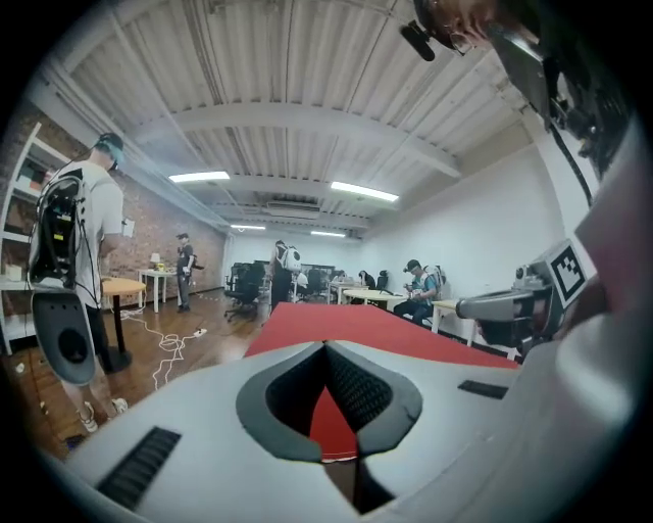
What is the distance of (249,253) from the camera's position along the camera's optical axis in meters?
5.104

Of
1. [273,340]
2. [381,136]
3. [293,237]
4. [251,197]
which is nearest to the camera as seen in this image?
[273,340]

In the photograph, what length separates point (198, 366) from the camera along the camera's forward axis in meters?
1.044

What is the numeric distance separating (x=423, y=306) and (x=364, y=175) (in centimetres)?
265.0

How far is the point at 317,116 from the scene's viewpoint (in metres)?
1.433

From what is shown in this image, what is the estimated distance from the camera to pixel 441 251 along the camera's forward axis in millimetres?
2340

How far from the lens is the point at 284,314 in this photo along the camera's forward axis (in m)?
0.782

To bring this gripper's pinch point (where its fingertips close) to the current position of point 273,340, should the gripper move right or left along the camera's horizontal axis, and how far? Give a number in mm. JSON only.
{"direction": "left", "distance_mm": 170}

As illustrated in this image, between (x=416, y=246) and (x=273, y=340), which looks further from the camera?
(x=416, y=246)

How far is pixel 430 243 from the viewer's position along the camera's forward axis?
8.522ft

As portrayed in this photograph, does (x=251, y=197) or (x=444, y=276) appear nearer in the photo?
(x=444, y=276)

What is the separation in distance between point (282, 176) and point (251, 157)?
0.773 meters

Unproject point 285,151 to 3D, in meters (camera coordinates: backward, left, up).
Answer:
(-2.302, 0.695, 1.869)

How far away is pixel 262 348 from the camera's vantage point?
375 mm

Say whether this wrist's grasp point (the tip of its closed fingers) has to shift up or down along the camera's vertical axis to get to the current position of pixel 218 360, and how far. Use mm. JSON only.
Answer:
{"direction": "down", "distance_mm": 988}

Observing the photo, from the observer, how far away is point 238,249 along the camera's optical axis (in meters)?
5.067

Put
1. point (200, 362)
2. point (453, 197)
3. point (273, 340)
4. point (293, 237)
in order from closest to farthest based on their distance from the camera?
point (273, 340), point (200, 362), point (453, 197), point (293, 237)

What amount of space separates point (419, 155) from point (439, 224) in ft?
4.128

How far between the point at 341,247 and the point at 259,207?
3.003 meters

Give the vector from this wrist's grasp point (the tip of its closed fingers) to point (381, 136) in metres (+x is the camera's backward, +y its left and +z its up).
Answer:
(-1.483, -0.701, 1.628)

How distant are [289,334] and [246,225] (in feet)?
17.578

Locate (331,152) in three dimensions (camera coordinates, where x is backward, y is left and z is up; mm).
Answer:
(-2315, -96, 1822)

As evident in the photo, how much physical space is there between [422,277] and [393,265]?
1.629 metres

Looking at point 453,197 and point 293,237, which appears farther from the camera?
point 293,237

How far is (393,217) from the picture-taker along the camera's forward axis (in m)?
3.746

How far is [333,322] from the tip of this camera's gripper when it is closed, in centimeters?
64.9

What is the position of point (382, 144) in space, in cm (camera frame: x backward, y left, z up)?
(-171.3, -75.8, 154.4)
